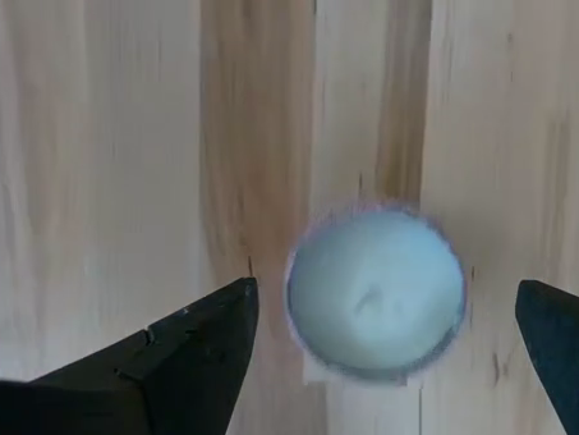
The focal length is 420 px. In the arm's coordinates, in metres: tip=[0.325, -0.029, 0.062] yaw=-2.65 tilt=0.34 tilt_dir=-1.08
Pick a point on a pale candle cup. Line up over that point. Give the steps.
Pale candle cup: pixel (375, 294)
Spot straight below the gripper: (382, 290)
Offset right in the picture: about -0.002 m
Offset up in the picture: about -0.002 m
Picture right, in the arm's axes = (cos(yaw), sin(yaw)) = (cos(-2.65), sin(-2.65)) = (-0.882, -0.472)
Picture up, in the arm's axes = (-sin(yaw), cos(yaw)) = (0.472, -0.882)
Move = offset right * picture right + offset up * picture up = -0.002 * (-0.882, -0.472) + (-0.002) * (0.472, -0.882) = (0.001, 0.003) m
New position = tip + move = (0.325, -0.029) + (0.001, 0.003) = (0.326, -0.026) m
Distance to move = sqrt(0.001^2 + 0.003^2) = 0.003 m
Lined up already (within 0.02 m)? 0.003 < 0.02, so yes
